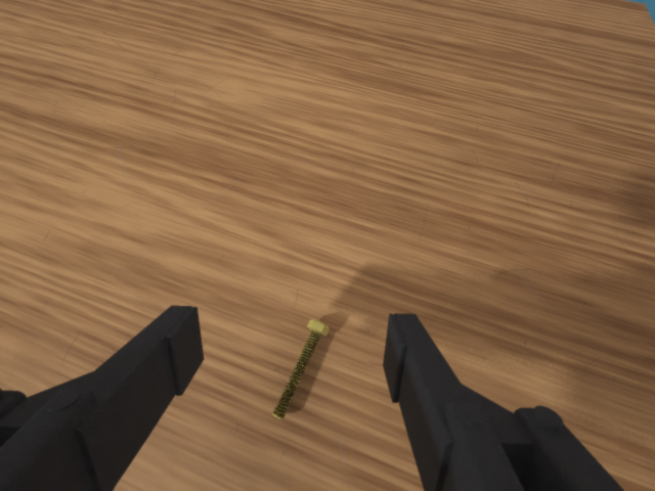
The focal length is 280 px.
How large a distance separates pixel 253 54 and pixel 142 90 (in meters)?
0.102

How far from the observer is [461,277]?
0.158 metres

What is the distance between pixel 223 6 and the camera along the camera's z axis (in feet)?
0.983

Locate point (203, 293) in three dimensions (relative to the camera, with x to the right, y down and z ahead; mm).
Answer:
(-67, 26, 149)

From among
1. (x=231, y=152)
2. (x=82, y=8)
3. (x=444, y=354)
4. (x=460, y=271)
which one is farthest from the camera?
(x=82, y=8)

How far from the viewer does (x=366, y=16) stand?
0.981 feet

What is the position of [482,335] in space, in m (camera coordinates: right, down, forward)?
(0.080, 0.046, 0.143)

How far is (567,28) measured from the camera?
30.1cm

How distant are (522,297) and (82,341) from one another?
231 millimetres

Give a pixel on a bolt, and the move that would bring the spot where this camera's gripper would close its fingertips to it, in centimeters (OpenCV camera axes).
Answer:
(304, 356), offset (0.1, 2.1, 3.4)

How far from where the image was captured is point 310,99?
0.752 feet

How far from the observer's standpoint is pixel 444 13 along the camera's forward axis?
0.308 metres

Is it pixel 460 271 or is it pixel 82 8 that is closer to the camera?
pixel 460 271

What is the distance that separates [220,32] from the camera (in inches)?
10.81

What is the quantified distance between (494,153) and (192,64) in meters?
0.266

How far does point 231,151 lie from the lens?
0.198 metres

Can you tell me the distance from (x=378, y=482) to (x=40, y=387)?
156mm
